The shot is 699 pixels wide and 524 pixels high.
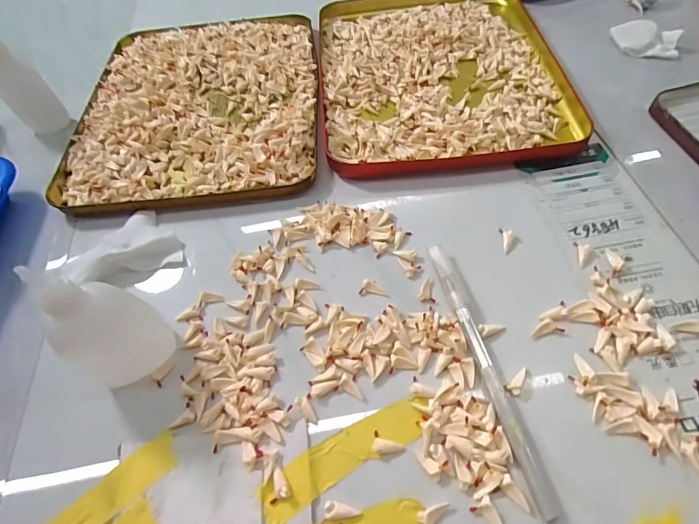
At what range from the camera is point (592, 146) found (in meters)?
0.302

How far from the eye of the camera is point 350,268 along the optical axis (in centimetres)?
26.0

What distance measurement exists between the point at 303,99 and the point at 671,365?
317 millimetres

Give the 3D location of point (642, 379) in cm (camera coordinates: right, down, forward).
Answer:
(15.3, 6.1, 20.9)

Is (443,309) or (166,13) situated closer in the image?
(443,309)

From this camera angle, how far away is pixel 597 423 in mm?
200

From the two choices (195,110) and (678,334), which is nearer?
(678,334)

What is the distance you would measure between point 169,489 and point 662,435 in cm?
23.7

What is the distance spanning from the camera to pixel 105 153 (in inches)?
12.23

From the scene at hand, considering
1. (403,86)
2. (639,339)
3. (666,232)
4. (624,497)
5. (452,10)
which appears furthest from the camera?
(452,10)

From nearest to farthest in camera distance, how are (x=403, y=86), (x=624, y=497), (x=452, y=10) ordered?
(x=624, y=497)
(x=403, y=86)
(x=452, y=10)

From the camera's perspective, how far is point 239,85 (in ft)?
1.218

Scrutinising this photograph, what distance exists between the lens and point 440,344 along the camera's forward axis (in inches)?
8.80

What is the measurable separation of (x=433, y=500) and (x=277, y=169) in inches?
8.94

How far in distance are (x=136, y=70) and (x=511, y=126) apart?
336 millimetres

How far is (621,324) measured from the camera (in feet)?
0.729

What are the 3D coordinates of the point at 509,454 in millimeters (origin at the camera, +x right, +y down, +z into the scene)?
(76, 92, 193)

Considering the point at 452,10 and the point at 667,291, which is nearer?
the point at 667,291

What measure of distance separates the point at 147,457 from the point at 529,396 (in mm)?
198

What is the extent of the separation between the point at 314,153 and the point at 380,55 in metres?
0.133

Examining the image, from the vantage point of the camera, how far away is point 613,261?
245 mm

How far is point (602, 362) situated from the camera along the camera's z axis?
21.4 cm

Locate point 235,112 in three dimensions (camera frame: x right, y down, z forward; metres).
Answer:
(-0.101, -0.132, 0.356)
